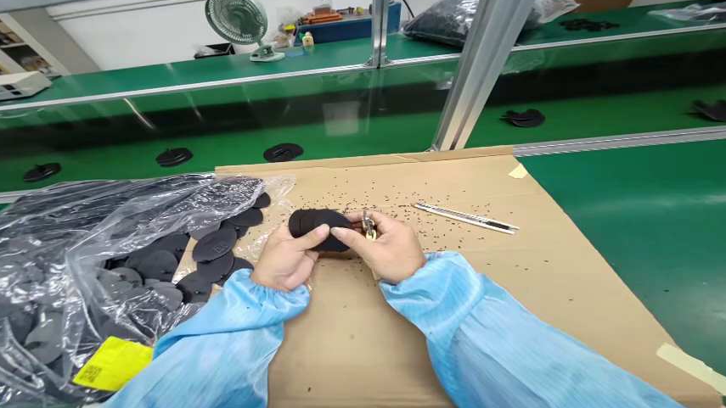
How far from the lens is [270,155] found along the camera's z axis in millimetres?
539

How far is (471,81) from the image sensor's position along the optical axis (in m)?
0.365

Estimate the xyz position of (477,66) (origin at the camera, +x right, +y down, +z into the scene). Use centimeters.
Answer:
(14.2, -23.2, 34.5)

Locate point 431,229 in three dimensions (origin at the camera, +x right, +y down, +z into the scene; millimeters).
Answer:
(96, 48, 423)

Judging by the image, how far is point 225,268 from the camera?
1.192 feet

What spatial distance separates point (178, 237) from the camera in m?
0.386

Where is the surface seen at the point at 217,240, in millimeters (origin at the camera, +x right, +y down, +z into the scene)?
(-223, 75, 386)

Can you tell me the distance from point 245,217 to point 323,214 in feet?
0.588

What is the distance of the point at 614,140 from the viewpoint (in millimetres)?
533

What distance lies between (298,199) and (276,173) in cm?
8.6

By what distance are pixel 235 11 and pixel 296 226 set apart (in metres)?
1.093

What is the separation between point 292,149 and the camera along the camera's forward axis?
0.562 meters

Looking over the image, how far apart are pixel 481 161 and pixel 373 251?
332mm

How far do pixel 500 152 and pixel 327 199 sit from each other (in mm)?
322

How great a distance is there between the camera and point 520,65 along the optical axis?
3.696ft

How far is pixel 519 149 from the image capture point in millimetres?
502

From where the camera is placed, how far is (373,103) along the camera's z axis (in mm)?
1045
